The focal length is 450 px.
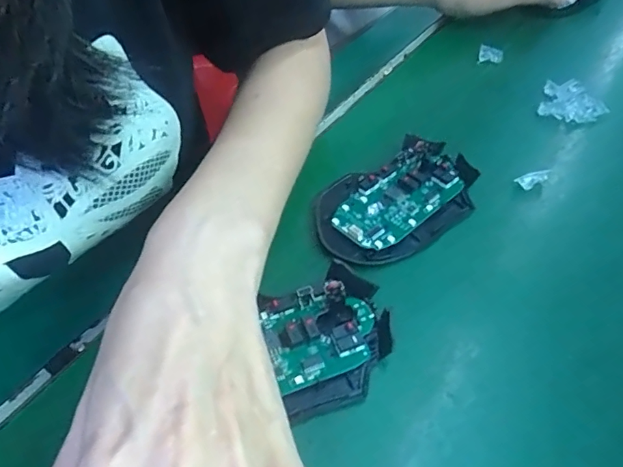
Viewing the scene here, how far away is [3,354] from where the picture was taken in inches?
9.19

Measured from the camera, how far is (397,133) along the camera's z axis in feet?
1.950

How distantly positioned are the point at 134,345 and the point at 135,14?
13.2 cm

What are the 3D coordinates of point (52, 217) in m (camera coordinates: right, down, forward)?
(-0.110, -0.007, 0.192)

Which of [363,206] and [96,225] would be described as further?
[363,206]

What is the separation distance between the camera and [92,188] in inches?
7.65

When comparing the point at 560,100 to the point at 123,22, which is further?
the point at 560,100

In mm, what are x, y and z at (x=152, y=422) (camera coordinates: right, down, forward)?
(-49, 59, 140)

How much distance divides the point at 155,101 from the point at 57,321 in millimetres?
131

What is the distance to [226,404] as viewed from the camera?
0.152 m

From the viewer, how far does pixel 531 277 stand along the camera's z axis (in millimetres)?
513

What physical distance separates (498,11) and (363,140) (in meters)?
0.264

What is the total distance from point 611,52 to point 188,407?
2.838 feet

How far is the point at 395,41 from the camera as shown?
1.637ft

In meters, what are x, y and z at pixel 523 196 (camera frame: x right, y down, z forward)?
(0.210, -0.036, 0.444)

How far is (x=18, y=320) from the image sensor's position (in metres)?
0.237

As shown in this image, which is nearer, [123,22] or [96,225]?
[123,22]

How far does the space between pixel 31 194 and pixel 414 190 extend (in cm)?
20.6

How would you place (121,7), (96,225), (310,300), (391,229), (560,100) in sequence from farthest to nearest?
(560,100)
(391,229)
(310,300)
(96,225)
(121,7)

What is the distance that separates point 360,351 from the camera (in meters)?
0.216

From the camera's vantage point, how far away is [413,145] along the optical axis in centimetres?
30.3

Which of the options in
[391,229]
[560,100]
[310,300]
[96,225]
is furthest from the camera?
[560,100]
